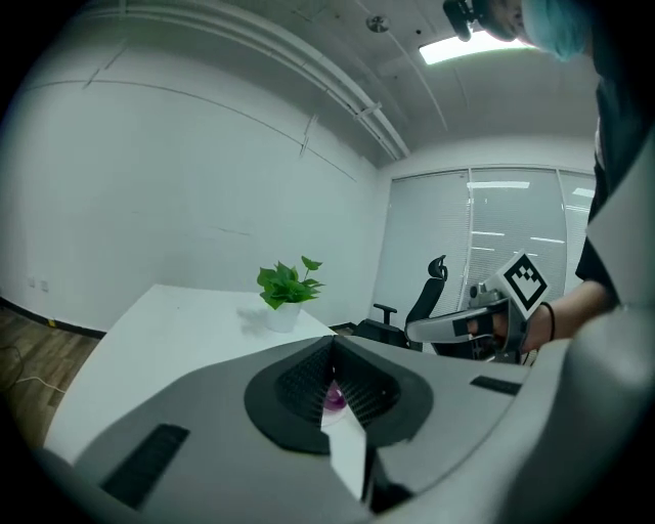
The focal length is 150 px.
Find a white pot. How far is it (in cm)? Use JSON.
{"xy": [280, 319], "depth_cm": 40.1}
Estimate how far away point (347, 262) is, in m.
2.05
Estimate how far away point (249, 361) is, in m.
0.07
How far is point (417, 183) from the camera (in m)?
1.82
